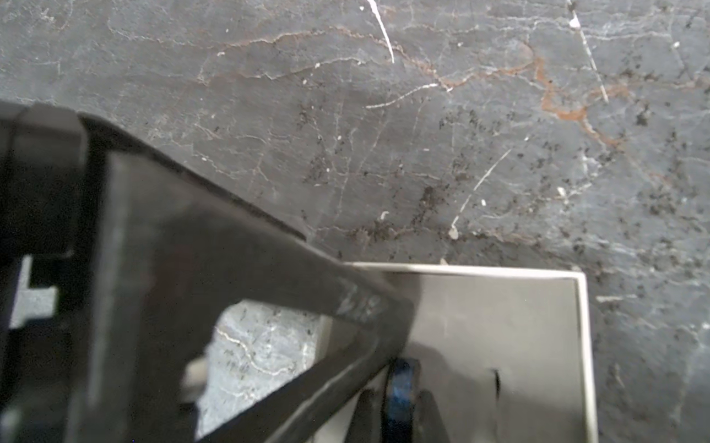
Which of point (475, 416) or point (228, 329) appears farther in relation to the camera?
point (228, 329)

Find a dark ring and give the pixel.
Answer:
(399, 383)

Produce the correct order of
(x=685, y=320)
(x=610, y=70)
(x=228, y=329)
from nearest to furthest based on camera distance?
(x=685, y=320) → (x=610, y=70) → (x=228, y=329)

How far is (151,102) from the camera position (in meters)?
0.215

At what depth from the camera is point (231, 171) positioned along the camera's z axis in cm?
18.1

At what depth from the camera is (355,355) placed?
0.090m

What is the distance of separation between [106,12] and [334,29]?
174 millimetres

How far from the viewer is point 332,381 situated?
8.2cm

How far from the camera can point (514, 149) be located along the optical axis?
0.132 metres

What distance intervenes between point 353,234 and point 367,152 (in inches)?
1.30

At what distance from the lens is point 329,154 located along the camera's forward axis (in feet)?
0.533

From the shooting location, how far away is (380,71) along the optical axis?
0.539 feet

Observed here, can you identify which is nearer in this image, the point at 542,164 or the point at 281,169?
the point at 542,164

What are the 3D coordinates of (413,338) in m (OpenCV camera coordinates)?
(0.019, 0.035, 0.119)

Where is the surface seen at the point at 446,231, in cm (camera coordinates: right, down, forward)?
(3.4, 0.3, 13.4)

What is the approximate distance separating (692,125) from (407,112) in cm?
10.2

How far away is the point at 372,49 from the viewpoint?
169 mm

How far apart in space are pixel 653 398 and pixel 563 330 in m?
0.029
